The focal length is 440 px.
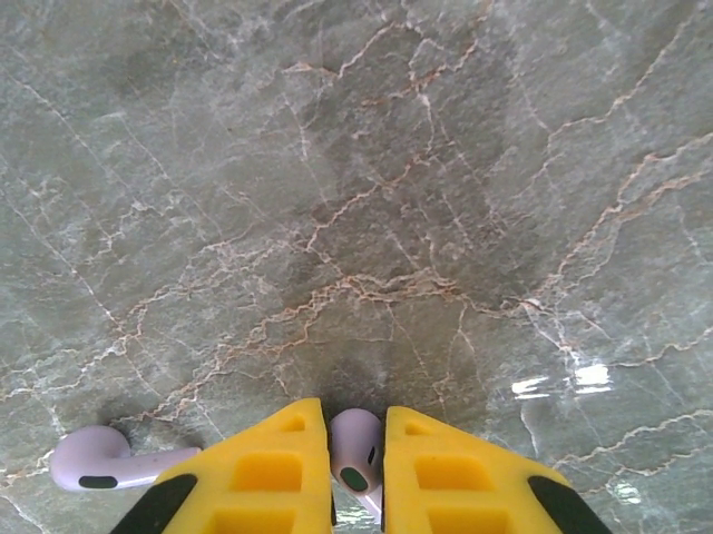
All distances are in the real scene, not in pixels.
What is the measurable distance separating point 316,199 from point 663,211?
0.196 feet

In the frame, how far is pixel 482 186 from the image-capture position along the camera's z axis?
0.247 ft

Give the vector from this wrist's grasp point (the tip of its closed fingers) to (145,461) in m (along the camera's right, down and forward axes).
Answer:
(-0.049, 0.009, 0.003)

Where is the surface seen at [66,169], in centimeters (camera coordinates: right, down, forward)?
(-5.6, -1.8, 8.3)

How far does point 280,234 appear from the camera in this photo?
0.271 ft

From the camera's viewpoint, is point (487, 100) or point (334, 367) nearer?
point (487, 100)

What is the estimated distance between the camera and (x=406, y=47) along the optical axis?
6.9 centimetres

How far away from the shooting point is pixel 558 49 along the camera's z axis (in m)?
0.067

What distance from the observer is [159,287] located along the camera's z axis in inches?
3.53

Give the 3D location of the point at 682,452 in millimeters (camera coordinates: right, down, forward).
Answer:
(67, 39, 90)

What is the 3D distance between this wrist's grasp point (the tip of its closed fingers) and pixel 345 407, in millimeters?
5

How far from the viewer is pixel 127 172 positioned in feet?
0.267

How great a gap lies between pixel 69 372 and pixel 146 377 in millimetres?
19

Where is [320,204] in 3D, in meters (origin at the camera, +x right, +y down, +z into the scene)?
(-0.007, -0.011, 0.080)

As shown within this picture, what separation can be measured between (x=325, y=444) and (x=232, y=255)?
0.039m

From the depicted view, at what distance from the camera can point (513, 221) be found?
77mm

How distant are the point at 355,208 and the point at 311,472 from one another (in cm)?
4.4

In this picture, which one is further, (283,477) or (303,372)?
(303,372)

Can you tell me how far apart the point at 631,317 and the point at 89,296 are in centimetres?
10.9

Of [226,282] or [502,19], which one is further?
[226,282]

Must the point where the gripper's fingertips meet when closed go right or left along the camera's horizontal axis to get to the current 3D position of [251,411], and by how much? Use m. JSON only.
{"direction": "left", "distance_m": 0.025}

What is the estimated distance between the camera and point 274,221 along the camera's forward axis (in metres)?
0.082

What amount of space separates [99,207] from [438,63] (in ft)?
0.225

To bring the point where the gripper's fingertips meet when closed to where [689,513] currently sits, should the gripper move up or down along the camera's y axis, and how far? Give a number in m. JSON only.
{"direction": "down", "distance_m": 0.020}

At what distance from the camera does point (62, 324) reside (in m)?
0.096
